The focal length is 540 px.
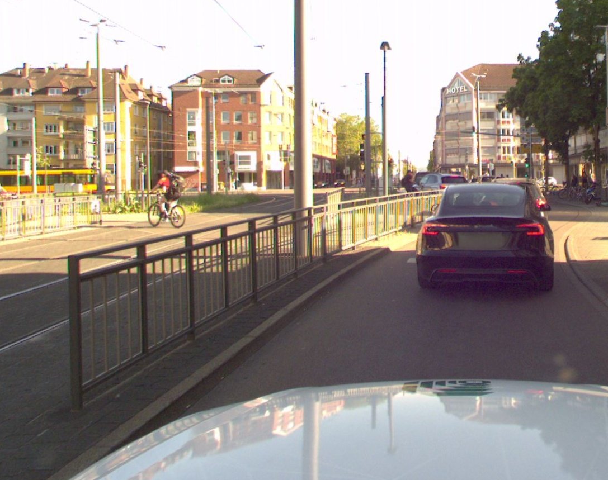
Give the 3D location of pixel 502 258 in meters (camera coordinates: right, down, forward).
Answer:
(2.45, 0.25, 6.31)

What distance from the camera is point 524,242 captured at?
6.29m

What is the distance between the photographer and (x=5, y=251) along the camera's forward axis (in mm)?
13236

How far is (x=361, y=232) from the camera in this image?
430 inches

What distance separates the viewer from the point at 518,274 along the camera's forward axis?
6302mm

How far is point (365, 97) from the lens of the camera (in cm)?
2555

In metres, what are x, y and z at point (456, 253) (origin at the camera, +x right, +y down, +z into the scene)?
(1.91, 0.18, 6.49)

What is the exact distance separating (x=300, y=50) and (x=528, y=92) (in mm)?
26641

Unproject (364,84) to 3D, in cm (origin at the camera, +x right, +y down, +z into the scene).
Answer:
(310, -741, 2562)

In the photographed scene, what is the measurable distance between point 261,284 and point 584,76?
84.1 ft

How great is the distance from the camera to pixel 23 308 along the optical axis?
7250 mm

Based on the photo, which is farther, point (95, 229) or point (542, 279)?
point (95, 229)

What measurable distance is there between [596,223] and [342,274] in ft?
34.2

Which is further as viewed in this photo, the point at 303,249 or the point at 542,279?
the point at 303,249

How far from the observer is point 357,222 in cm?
1064

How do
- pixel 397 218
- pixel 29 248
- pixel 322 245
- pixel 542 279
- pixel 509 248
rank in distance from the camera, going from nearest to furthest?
pixel 509 248 → pixel 542 279 → pixel 322 245 → pixel 397 218 → pixel 29 248

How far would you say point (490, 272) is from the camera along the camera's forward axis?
6387 mm

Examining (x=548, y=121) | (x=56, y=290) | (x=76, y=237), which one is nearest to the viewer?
(x=56, y=290)

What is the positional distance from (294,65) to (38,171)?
7040 centimetres

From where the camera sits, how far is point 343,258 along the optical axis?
9587 mm

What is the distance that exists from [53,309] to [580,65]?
25.1 meters

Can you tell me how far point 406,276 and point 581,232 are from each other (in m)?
7.22
